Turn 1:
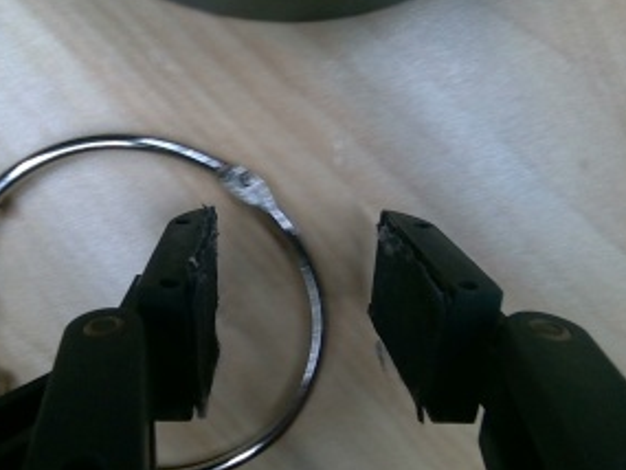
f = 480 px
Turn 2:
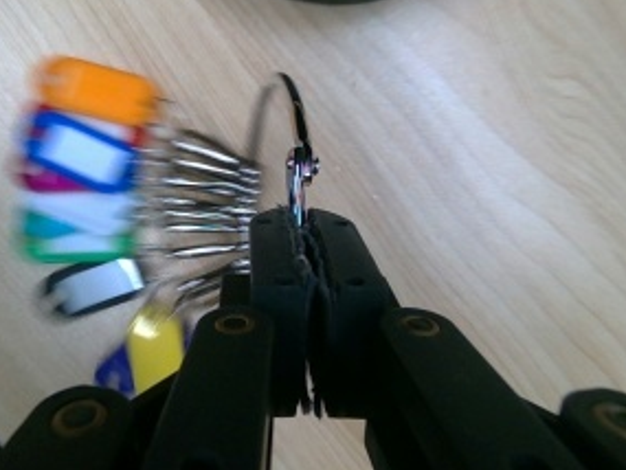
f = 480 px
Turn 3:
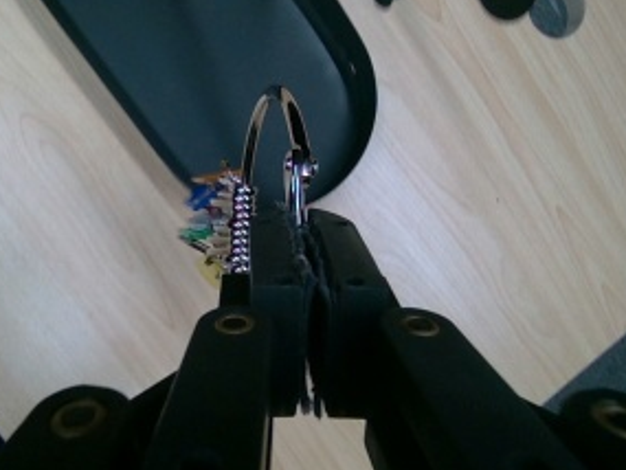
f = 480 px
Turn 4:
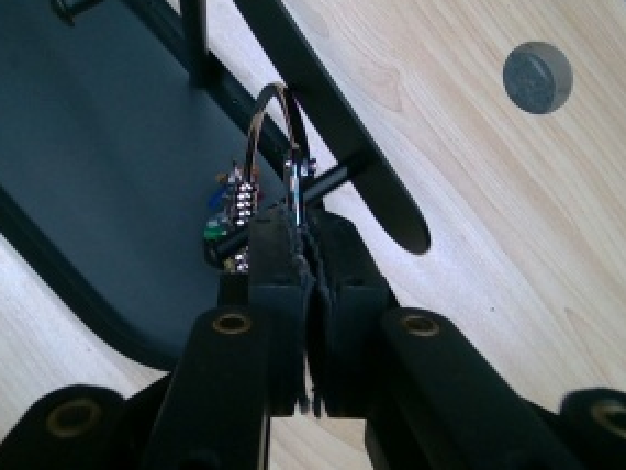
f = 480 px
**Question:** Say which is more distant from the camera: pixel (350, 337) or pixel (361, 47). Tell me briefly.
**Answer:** Pixel (361, 47) is further.

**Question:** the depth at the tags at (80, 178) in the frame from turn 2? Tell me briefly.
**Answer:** Roughly 6.9 inches.

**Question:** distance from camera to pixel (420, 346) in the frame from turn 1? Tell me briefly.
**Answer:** Maybe 3.0 inches.

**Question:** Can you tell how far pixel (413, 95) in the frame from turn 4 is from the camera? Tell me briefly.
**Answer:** I'd say 12.8 inches.

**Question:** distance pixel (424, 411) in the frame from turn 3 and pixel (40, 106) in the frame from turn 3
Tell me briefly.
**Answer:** Close to 12.8 inches.

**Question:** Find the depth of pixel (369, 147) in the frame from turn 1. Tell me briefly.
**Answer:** The camera is 4.4 inches from pixel (369, 147) in the frame from turn 1.

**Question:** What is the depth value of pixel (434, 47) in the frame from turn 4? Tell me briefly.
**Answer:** It's 12.9 inches away.

